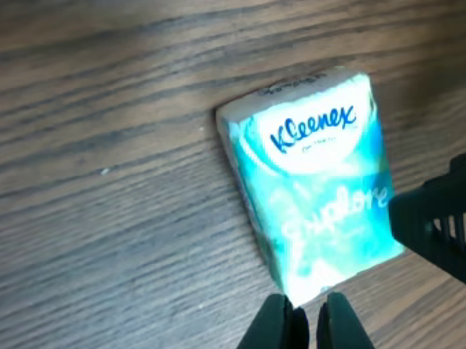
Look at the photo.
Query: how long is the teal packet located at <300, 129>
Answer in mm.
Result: 75 mm
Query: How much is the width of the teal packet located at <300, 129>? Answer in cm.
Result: 5.2 cm
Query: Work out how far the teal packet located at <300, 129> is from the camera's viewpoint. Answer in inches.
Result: 5.6 in
